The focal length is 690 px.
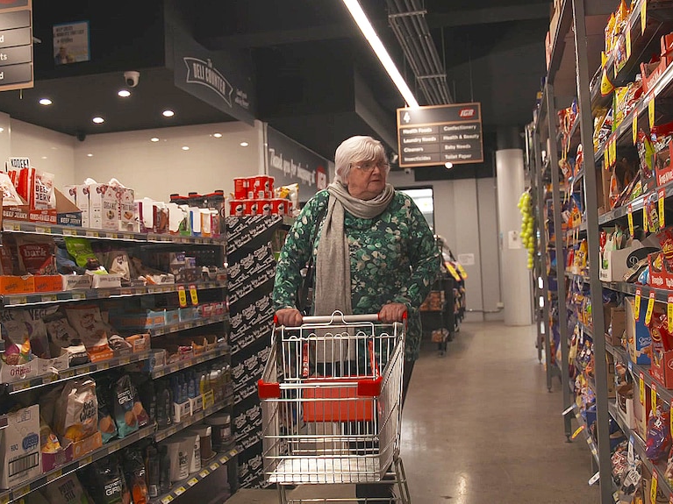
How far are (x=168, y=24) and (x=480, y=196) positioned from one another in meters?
11.5

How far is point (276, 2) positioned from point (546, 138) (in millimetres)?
3112

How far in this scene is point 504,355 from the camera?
32.6 feet

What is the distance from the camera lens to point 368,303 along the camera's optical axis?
121 inches

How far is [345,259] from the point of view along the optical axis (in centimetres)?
303

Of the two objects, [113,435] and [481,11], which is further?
[481,11]

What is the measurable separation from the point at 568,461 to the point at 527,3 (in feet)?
15.3

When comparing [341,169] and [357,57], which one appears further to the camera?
[357,57]

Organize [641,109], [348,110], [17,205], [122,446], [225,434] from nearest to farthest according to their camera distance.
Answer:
[641,109]
[17,205]
[122,446]
[225,434]
[348,110]

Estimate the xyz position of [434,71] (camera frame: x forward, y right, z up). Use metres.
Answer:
(9.61, 1.36, 2.51)

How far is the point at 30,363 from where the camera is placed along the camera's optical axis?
9.28 feet

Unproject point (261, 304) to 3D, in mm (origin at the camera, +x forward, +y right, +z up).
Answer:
(4522, -494, -344)

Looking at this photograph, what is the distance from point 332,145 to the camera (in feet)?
36.1

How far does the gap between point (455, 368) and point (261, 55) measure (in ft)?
15.2

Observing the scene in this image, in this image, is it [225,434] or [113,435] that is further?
[225,434]

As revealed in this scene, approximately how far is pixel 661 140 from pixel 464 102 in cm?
1101

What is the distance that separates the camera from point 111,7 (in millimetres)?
6150

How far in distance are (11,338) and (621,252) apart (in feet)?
8.45

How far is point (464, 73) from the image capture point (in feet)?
36.2

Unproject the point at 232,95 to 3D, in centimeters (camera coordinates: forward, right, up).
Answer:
(764, -114, 173)

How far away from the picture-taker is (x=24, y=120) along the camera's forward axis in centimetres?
724

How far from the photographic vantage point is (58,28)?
20.6 ft

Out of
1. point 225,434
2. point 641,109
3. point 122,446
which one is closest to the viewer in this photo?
point 641,109
